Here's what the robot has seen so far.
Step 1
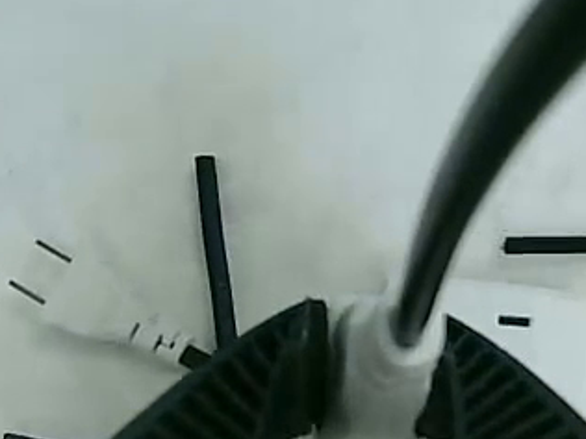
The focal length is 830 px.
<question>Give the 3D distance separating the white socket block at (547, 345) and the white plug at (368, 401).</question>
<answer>7.9 cm.</answer>
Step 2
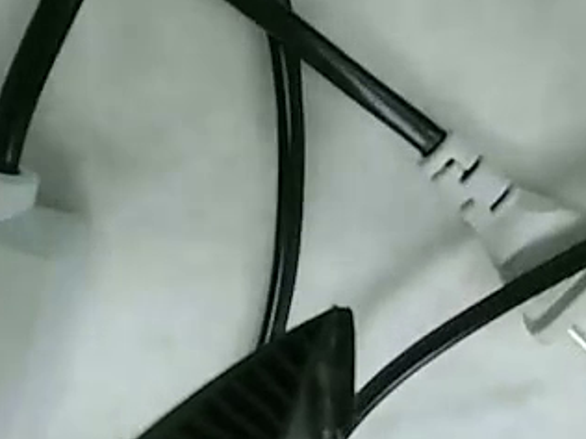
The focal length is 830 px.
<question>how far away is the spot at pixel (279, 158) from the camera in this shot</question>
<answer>14.1 cm.</answer>
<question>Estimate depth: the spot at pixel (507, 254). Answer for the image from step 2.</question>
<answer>14.3 cm.</answer>
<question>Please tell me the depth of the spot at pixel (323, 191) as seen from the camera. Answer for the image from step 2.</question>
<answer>14.6 cm.</answer>
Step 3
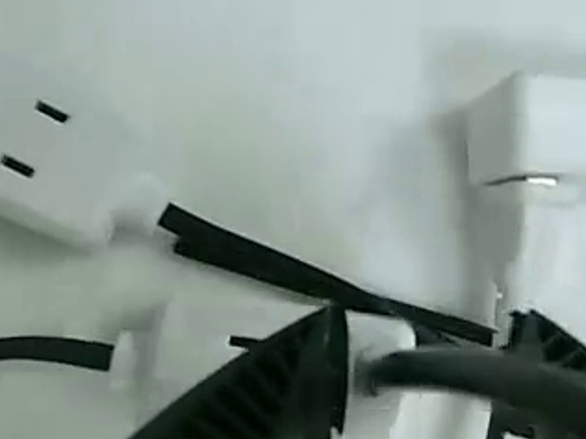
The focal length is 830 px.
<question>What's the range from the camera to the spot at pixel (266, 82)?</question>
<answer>19.2 cm.</answer>
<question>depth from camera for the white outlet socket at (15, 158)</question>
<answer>17.0 cm.</answer>
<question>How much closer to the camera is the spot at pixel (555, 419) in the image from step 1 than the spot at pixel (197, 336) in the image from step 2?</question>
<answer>5.7 cm.</answer>
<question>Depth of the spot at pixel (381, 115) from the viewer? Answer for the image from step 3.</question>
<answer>19.3 cm.</answer>
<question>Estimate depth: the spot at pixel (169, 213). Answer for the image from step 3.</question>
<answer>17.7 cm.</answer>
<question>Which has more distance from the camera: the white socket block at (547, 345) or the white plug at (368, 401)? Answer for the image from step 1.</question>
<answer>The white socket block.</answer>
